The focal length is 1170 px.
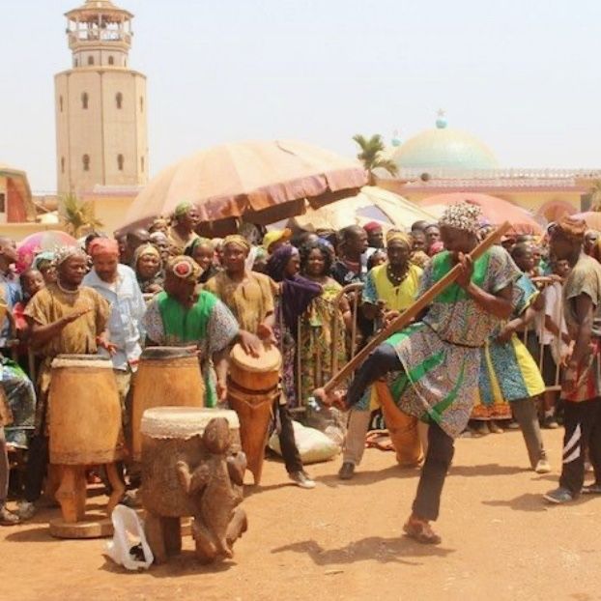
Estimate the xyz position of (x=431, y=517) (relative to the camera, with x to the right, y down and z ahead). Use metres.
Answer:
(0.66, 1.10, 5.92)

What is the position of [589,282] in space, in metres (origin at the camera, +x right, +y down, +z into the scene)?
(1.60, -0.10, 6.46)

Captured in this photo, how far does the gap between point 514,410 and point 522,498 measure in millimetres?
1158

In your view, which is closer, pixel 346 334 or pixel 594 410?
pixel 594 410

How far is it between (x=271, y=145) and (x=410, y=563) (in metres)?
6.35

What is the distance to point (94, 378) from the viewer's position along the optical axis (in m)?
6.30

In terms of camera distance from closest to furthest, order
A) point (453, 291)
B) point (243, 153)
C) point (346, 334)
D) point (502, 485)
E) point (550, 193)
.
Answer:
point (453, 291) → point (502, 485) → point (346, 334) → point (243, 153) → point (550, 193)

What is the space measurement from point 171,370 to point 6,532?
1.28 meters

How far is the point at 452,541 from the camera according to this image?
5.99m

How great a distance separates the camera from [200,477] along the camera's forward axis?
555 centimetres

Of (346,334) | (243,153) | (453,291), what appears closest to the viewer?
(453,291)

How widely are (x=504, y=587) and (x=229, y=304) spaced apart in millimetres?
2746

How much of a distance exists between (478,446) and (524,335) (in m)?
1.40

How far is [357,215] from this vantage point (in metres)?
16.1

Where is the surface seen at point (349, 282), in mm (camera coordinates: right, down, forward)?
(399, -146, 9570)

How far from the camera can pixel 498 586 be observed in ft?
17.1

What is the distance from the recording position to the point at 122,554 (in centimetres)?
563

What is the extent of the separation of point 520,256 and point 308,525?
155 inches

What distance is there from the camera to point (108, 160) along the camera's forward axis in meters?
67.6

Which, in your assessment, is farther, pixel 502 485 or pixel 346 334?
pixel 346 334

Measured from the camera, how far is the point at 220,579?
213 inches

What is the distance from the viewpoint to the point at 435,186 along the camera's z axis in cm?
4572

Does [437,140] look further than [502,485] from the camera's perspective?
Yes
